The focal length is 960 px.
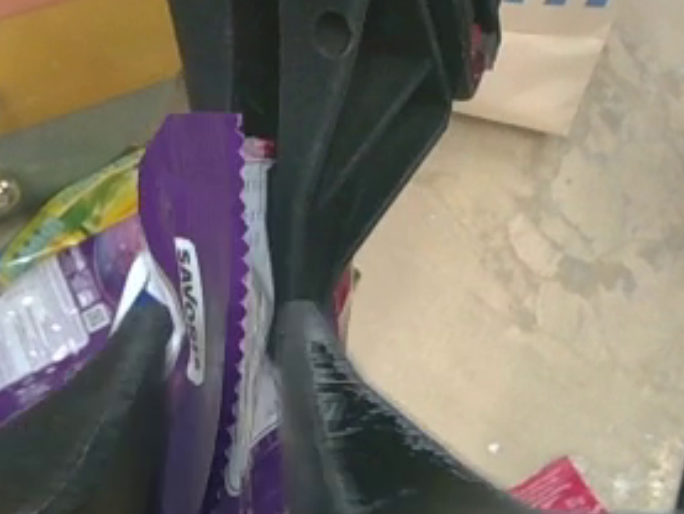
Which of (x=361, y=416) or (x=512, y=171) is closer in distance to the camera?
(x=361, y=416)

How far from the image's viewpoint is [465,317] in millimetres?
567

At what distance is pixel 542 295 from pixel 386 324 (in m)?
0.097

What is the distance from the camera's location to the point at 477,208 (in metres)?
0.604

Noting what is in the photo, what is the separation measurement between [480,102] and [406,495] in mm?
532

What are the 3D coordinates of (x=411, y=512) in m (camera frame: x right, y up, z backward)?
(0.005, -0.019, -0.074)

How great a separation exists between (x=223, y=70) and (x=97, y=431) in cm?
12.4

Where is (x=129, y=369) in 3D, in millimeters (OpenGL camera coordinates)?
(-25, -13, -112)

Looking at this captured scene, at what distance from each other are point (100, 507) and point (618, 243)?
55.9cm

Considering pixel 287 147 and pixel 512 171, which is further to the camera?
pixel 512 171

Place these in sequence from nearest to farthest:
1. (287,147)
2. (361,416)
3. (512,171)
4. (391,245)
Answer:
(361,416) < (287,147) < (391,245) < (512,171)

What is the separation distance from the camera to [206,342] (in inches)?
5.94

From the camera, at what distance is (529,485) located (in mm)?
520

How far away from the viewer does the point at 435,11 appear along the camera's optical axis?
0.702 ft

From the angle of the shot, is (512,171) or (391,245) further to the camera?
(512,171)

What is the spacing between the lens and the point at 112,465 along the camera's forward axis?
0.288 ft

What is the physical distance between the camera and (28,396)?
18.68 inches

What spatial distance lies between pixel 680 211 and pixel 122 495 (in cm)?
58.3

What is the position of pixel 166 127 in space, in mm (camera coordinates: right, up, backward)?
(-28, 21, -153)

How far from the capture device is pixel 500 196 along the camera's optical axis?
0.611 meters

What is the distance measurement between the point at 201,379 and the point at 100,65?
351 mm

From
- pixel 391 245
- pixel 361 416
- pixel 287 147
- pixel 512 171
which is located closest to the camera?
pixel 361 416

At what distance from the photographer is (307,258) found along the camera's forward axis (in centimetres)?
21.8
